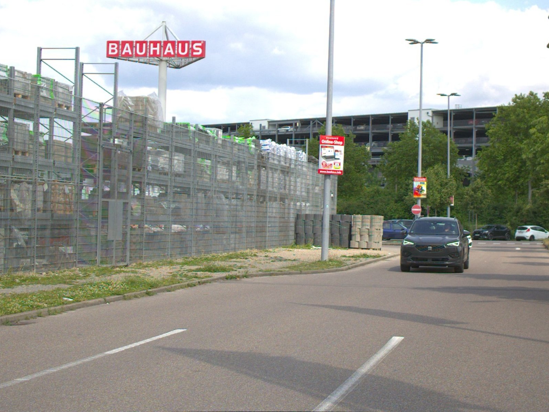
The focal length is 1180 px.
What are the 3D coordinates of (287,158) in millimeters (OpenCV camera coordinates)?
(536, -2053, 50886)

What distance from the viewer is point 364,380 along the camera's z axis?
1117 cm

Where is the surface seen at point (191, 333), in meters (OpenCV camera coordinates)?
(-1.08, 1.65, 15.35)

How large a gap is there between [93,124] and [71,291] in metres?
12.3

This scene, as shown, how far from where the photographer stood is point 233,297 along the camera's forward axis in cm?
2261

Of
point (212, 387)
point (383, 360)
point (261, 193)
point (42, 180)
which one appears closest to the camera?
point (212, 387)

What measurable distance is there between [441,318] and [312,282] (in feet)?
32.9

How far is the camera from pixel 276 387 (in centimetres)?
1055

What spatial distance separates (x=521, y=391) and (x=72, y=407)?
4080 millimetres

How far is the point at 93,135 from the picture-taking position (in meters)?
28.3

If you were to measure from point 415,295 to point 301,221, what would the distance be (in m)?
30.1

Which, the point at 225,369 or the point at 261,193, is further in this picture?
the point at 261,193

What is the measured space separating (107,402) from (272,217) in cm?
3877

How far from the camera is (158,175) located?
3313 cm

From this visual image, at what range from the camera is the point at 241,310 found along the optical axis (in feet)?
63.4

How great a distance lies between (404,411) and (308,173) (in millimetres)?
46402

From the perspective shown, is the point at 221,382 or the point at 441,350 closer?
the point at 221,382

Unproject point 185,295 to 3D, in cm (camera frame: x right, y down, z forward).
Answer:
(-175, 175, 2313)

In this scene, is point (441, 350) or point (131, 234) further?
point (131, 234)

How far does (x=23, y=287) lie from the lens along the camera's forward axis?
71.8 ft

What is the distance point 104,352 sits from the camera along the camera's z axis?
1304 centimetres

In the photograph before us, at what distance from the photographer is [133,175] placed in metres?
31.3

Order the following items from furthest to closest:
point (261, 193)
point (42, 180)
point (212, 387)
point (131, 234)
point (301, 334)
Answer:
point (261, 193)
point (131, 234)
point (42, 180)
point (301, 334)
point (212, 387)
